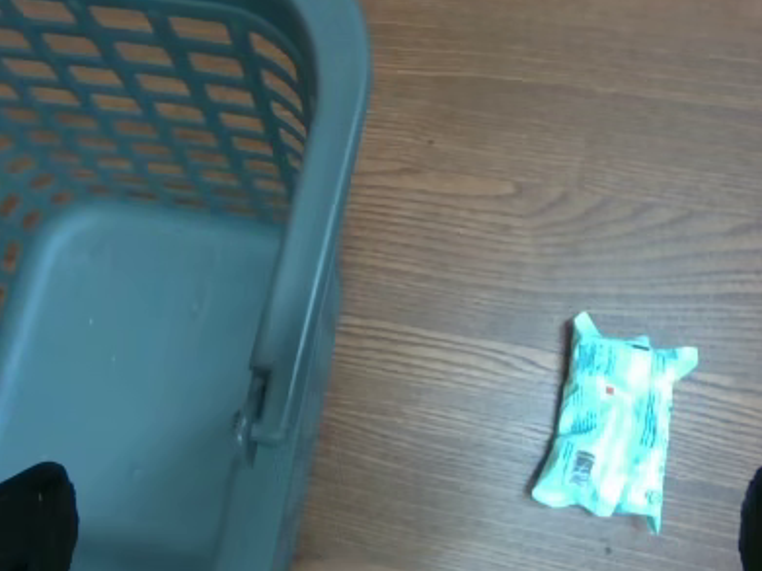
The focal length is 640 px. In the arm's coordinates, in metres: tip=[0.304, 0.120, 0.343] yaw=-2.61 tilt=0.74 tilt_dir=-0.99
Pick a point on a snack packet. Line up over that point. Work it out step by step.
Snack packet: pixel (603, 472)
Spot straight below the gripper: (421, 468)
Error right in the image ≈ 0.116 m
Error up in the image ≈ -0.001 m
Image right, in the arm's axes = (cos(yaw), sin(yaw)) = (cos(-2.61), sin(-2.61)) = (-0.862, -0.507)
Image up, in the arm's axes = (-sin(yaw), cos(yaw)) = (0.507, -0.862)
Move = error right × image right + error up × image up = 0.116 × (-0.862, -0.507) + (-0.001) × (0.507, -0.862) = (-0.100, -0.058) m
Goal = tip + move = (0.304, 0.120) + (-0.100, -0.058) = (0.204, 0.062) m
Length of the move = √((-0.100)² + (-0.058)²) = 0.116 m
Lined up before moving (within 0.02 m)? 0.116 ≥ 0.02, so no
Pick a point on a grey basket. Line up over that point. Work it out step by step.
Grey basket: pixel (71, 92)
Spot straight below the gripper: (421, 468)
Error right in the image ≈ -0.177 m
Error up in the image ≈ 0.186 m
Image right, in the arm's axes = (cos(yaw), sin(yaw)) = (cos(-2.61), sin(-2.61)) = (-0.862, -0.507)
Image up, in the arm's axes = (-sin(yaw), cos(yaw)) = (0.507, -0.862)
Move = error right × image right + error up × image up = -0.177 × (-0.862, -0.507) + 0.186 × (0.507, -0.862) = (0.247, -0.071) m
Goal = tip + move = (0.304, 0.120) + (0.247, -0.071) = (0.551, 0.049) m
Length of the move = √(0.247² + (-0.071)²) = 0.257 m
Lined up before moving (within 0.02 m)? 0.257 ≥ 0.02, so no
